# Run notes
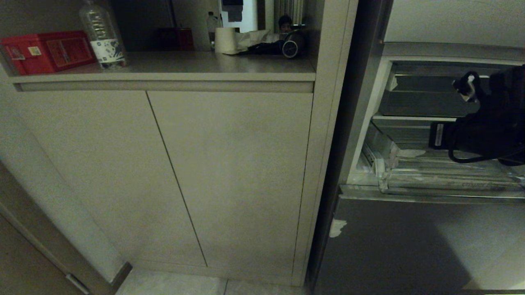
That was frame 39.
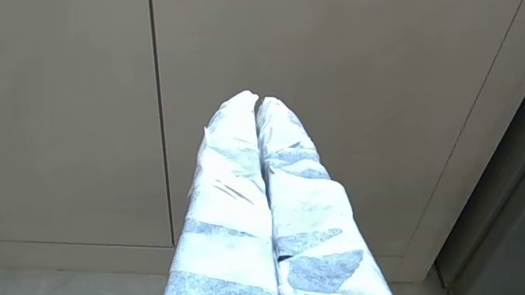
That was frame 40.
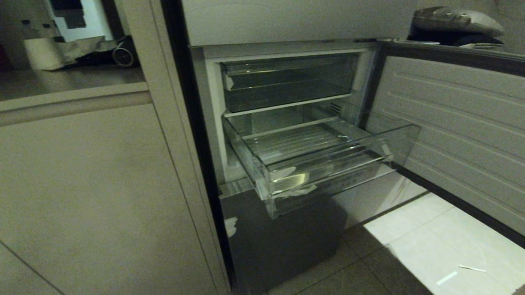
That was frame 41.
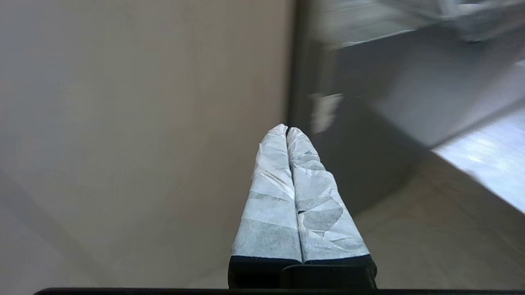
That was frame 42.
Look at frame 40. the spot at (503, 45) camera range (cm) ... 69
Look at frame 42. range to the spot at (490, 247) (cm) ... 103
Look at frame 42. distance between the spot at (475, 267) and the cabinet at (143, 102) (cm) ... 122
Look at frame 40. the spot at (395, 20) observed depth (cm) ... 65
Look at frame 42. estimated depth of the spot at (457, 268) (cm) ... 97
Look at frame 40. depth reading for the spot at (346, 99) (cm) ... 74
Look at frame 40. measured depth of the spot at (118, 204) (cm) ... 90
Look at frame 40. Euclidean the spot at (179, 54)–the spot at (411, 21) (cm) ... 30
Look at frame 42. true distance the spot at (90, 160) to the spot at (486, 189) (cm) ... 154
